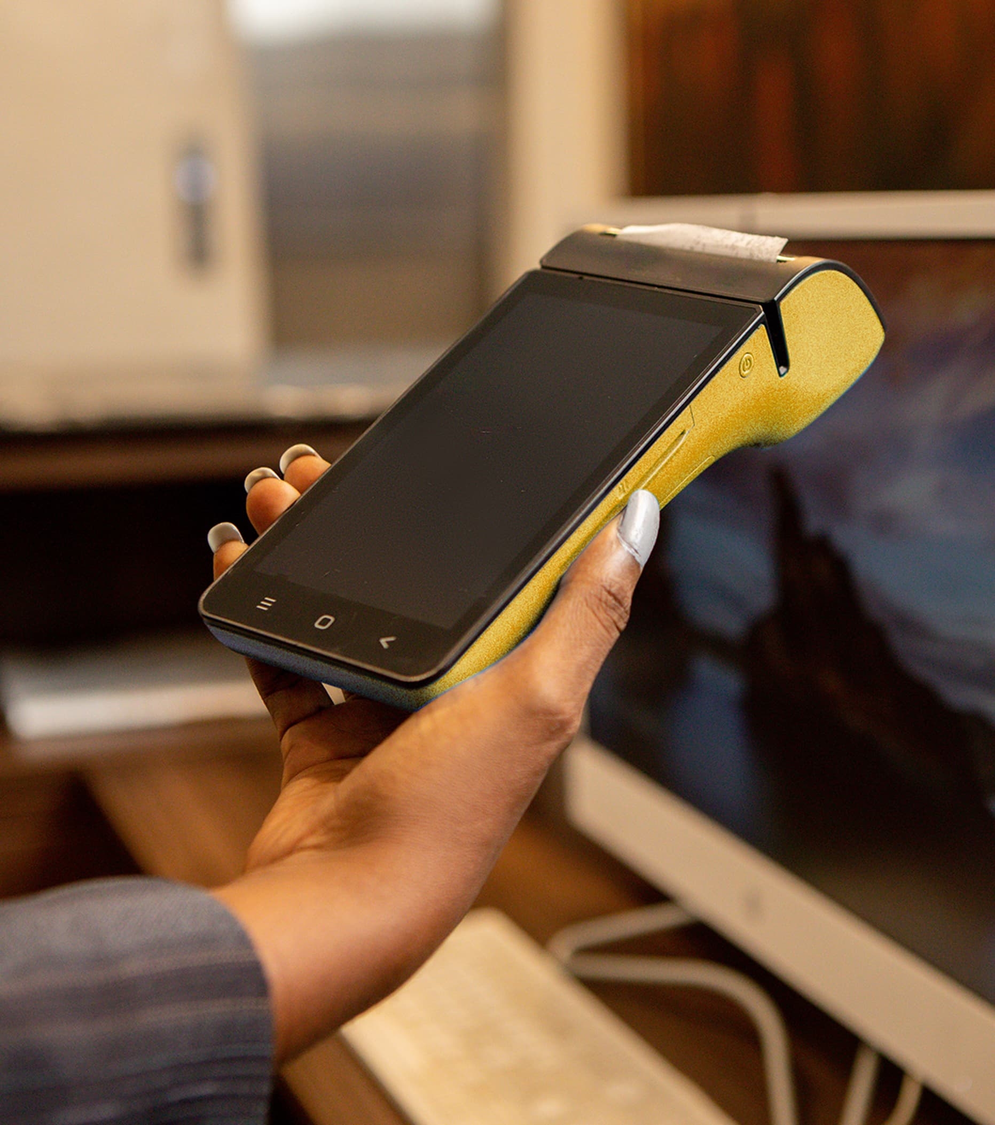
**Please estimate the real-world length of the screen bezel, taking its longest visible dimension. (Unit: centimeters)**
14.4 cm.

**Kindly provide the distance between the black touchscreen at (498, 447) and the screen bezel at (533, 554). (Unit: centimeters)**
4.8 cm.

